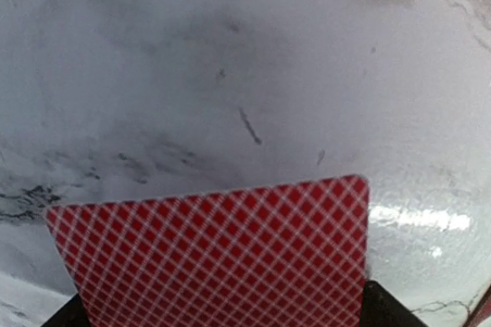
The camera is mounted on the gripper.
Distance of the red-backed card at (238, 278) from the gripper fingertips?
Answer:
Approx. 1.4 cm.
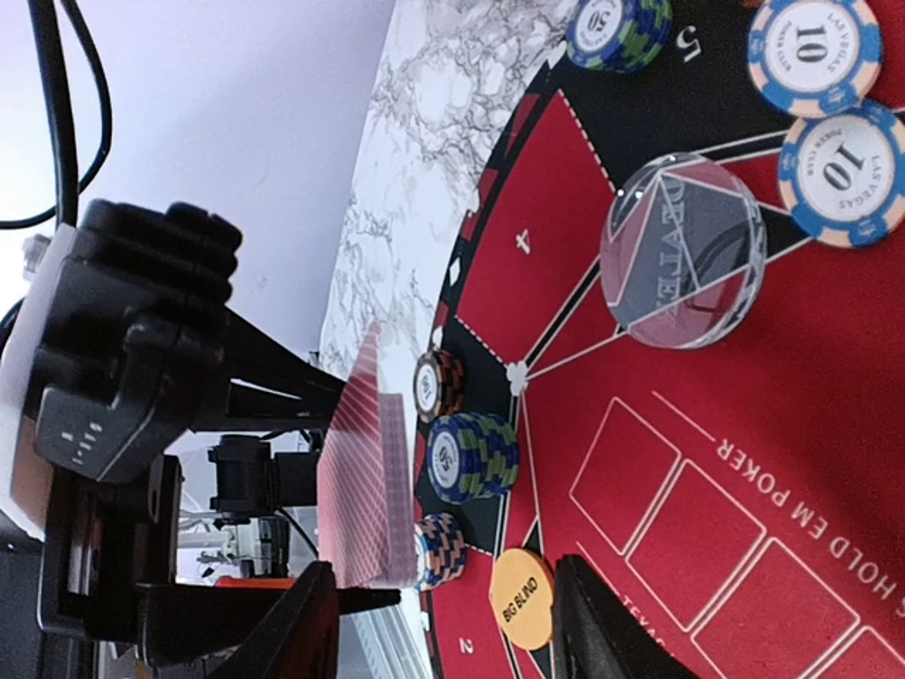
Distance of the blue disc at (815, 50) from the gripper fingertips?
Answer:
Approx. 15.3 cm.
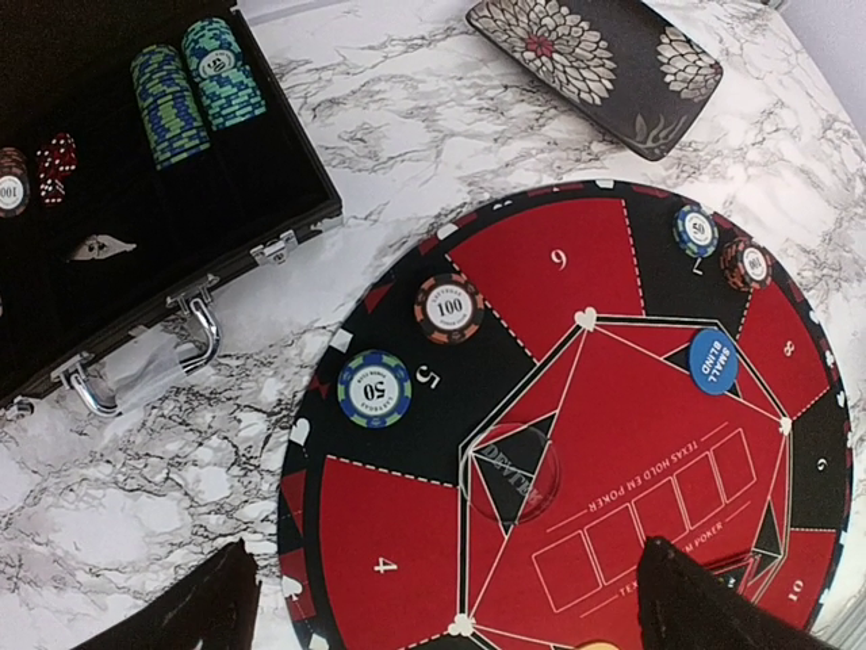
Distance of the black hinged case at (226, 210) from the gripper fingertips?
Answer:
Approx. 23.8 cm.
